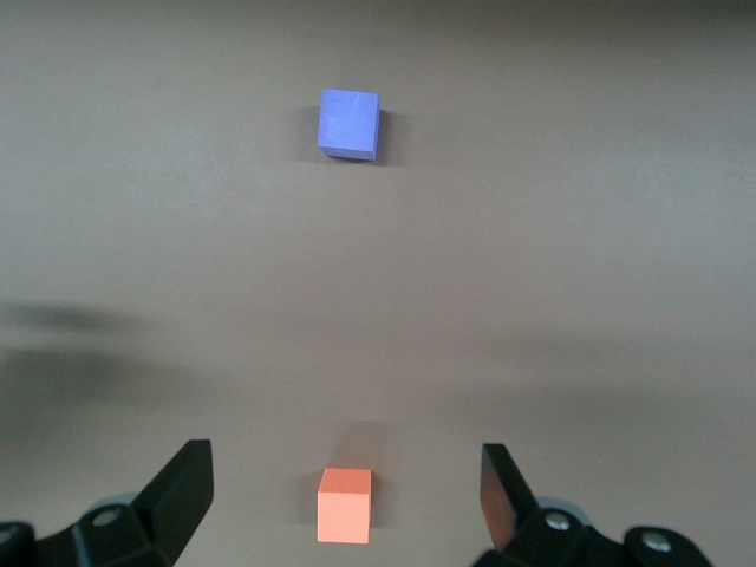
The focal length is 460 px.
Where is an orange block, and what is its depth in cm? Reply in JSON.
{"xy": [345, 506], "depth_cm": 53.4}
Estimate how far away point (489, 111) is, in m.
0.534
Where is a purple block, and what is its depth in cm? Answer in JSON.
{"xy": [347, 123], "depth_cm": 48.3}
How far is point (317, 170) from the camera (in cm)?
54.6
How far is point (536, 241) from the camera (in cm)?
55.1
